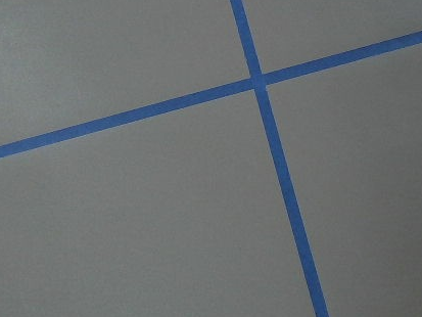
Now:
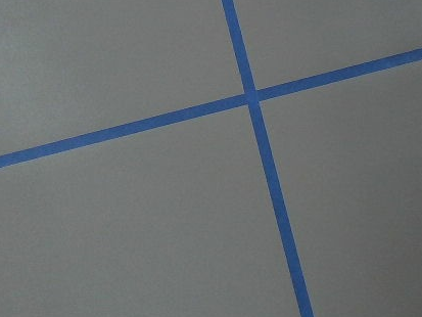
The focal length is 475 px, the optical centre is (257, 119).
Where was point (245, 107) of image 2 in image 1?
[252, 92]
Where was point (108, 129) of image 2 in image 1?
[112, 116]
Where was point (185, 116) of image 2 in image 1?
[190, 101]
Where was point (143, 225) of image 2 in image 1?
[149, 213]
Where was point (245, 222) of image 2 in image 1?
[254, 208]
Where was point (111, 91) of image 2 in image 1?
[114, 77]
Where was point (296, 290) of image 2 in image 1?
[307, 277]
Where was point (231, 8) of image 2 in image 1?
out of view
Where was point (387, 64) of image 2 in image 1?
[396, 45]
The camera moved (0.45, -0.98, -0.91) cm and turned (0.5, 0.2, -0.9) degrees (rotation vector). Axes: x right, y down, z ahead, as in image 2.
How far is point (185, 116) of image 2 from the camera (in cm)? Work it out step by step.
In image 1: (190, 101)
Lens distortion: small
Corrected for the turn = (190, 101) rotated by (-0.5, -0.2, 0.9) degrees = (189, 104)
Shift in y = 104 - 116 = -12 px
Pixels from centre = 104 - 119 = -15 px
Depth = (focal length * move down - pixels from centre * move ahead) / shift = (475 * (-0.98) - (-15) * (-0.91)) / (-12) = (-465.5 - 13.65) / (-12) = -479.15 / (-12) = 39.9 cm
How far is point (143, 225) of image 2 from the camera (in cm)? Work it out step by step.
In image 1: (149, 213)
Lens distortion: small
Corrected for the turn = (149, 213) rotated by (-0.5, -0.2, 0.9) degrees = (146, 216)
Shift in y = 216 - 225 = -9 px, too small to triangulate
Estimated depth: about 39.9 cm
